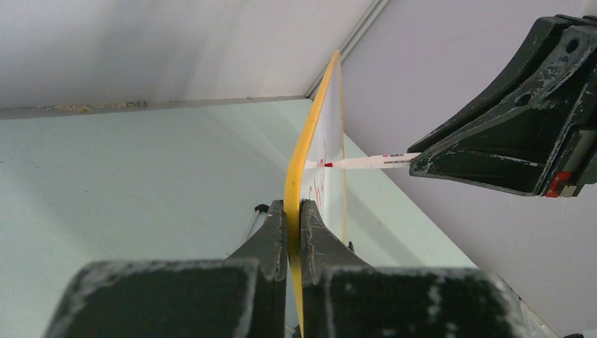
farther from viewpoint the marker at column 373, row 162 vs point column 116, row 153 = point column 116, row 153
estimated 3D distance, the marker at column 373, row 162 to point column 165, row 104 (inches) = 16.3
distance point column 265, row 224 to point column 272, row 149 (inches) = 19.6
Euclidean point column 99, row 78–point column 116, row 153 (inches) = 4.5
Euclidean point column 172, row 19–point column 108, row 239 (inches) = 11.9
more distant: point column 265, row 224 or point column 99, row 78 = point column 99, row 78
